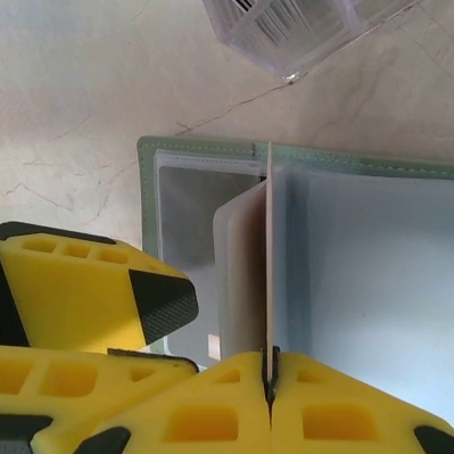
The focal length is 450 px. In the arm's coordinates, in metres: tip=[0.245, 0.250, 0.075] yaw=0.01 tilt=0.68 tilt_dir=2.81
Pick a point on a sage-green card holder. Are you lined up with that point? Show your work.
Sage-green card holder: pixel (429, 275)
Going straight down, the gripper lands at: (389, 281)
Gap right in the picture ≈ 0.012 m
Gap up in the picture ≈ 0.005 m
Picture right, in the arm's axes = (cos(yaw), sin(yaw)) = (cos(0.01), sin(0.01)) = (1.000, 0.010)
Picture up, in the arm's axes = (-sin(yaw), cos(yaw)) = (-0.010, 1.000)
Move = gap right × picture right + gap up × picture up = 0.012 × (1.000, 0.010) + 0.005 × (-0.010, 1.000) = (0.012, 0.005) m
New position = tip + move = (0.245, 0.250) + (0.012, 0.005) = (0.257, 0.255) m
Length of the move = √(0.012² + 0.005²) = 0.013 m
Lined up (within 0.02 m)? 0.013 < 0.02, so yes
